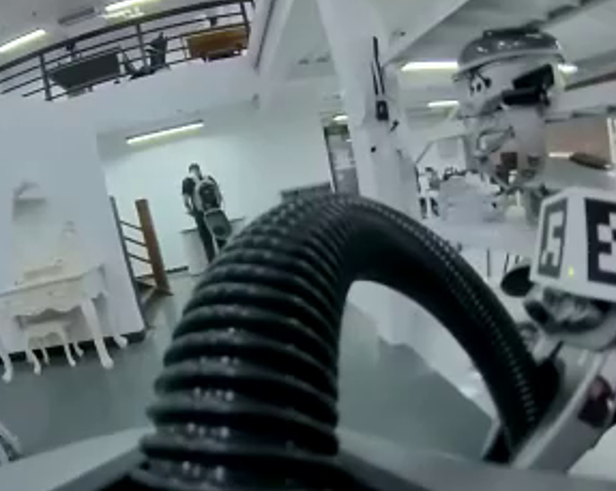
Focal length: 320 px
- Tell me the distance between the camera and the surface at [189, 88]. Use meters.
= 3.92
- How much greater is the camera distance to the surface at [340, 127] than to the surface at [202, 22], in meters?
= 1.97
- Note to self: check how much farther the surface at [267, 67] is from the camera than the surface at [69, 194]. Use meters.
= 1.38
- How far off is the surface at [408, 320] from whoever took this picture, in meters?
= 1.93
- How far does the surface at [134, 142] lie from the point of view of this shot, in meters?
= 4.64
